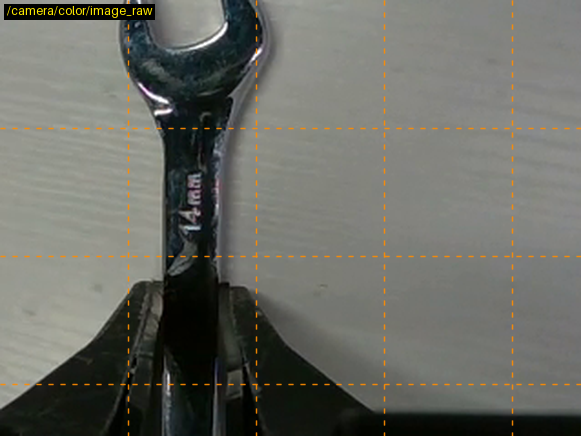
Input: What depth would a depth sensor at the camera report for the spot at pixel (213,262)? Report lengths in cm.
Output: It's about 14.6 cm away.
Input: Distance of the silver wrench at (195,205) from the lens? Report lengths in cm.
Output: About 14.3 cm.
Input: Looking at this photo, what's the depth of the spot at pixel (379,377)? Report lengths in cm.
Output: 15.0 cm, roughly.
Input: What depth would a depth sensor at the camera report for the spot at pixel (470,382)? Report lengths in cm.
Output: Around 14.8 cm.
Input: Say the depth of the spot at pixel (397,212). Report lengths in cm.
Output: About 14.5 cm from the camera.
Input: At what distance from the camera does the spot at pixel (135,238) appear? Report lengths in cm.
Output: Depth: 15.1 cm.
